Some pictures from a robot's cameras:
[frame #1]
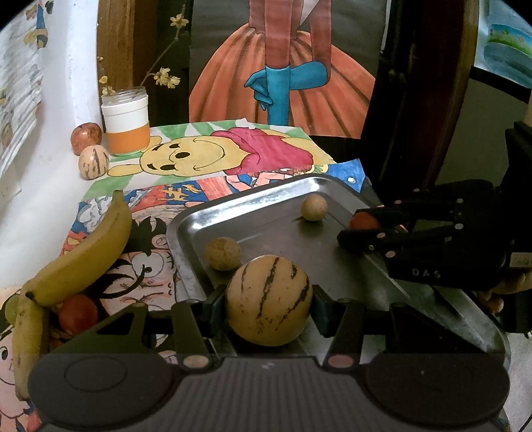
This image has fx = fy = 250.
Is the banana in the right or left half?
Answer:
left
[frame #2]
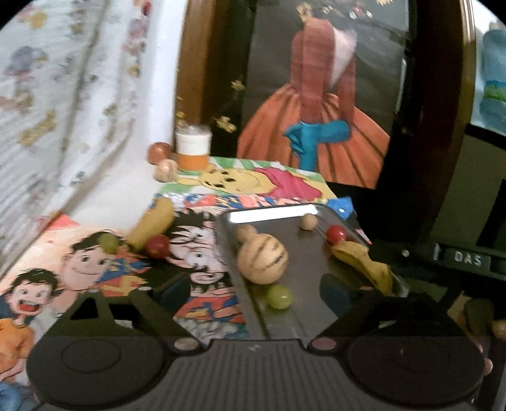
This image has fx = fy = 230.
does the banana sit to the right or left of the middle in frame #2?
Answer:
right
